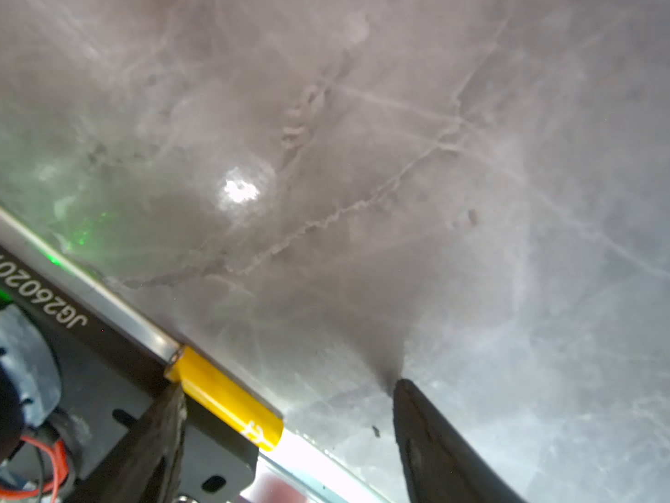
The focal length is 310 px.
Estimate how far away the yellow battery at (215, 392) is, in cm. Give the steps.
Actual span ~ 4.3 cm
Opposite edges: (174, 359), (278, 442)
Apparent span = sqrt((278 - 174)**2 + (442 - 359)**2) = 133 px
Distance = focal length * actual span / apparent span = 310 * 4.3 / 133 = 10.0 cm
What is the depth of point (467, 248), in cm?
8.2
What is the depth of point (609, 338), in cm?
8.8
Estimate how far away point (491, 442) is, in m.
0.105
